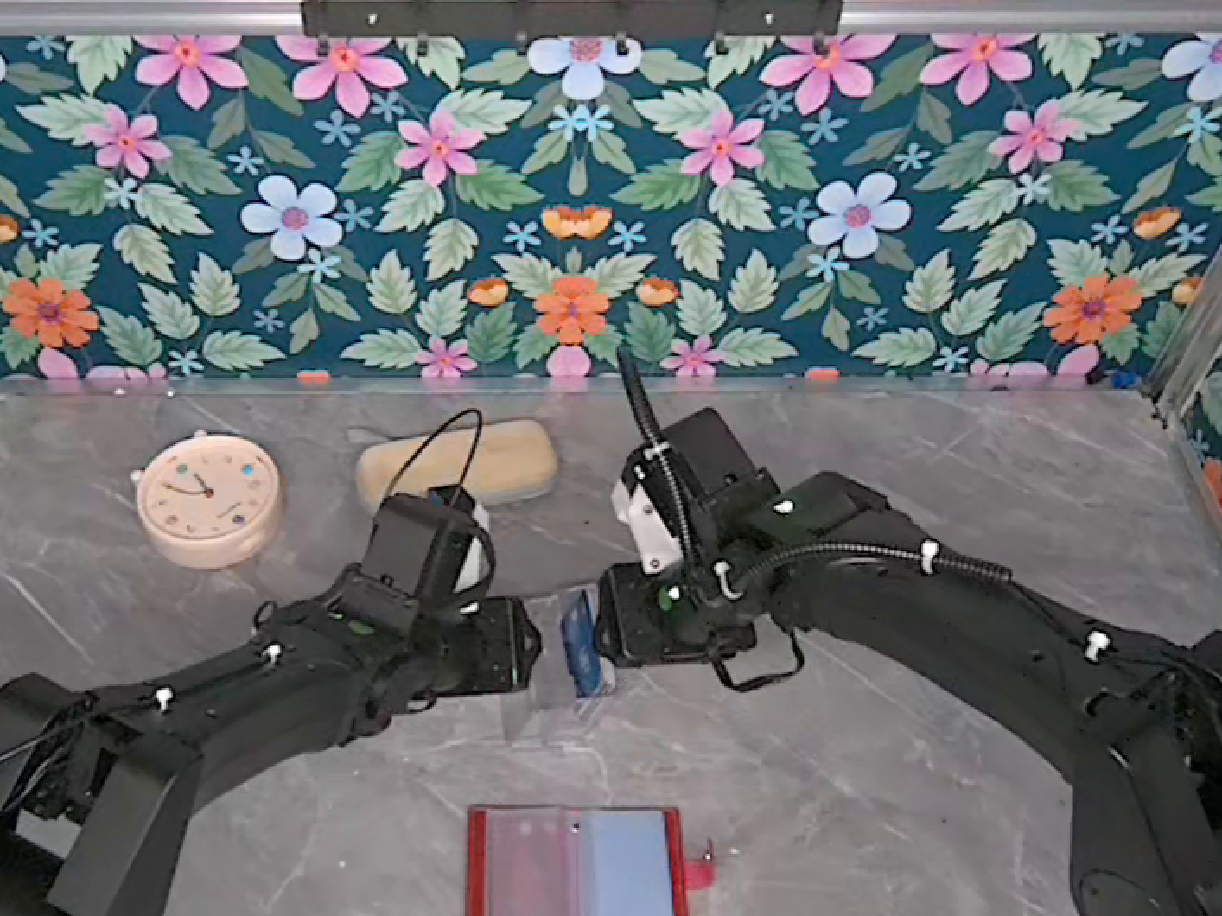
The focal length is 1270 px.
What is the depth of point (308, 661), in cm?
66.6
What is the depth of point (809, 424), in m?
1.21
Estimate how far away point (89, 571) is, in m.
1.10
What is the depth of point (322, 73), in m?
1.01
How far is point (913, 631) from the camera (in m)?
0.62
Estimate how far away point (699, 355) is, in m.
1.25
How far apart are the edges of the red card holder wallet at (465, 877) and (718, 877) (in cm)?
18.4
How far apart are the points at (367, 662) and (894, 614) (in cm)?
27.9
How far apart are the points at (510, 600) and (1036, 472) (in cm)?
58.1
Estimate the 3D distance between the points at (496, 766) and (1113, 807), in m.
0.54
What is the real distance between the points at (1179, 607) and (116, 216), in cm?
97.9
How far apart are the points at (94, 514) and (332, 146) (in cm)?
39.6
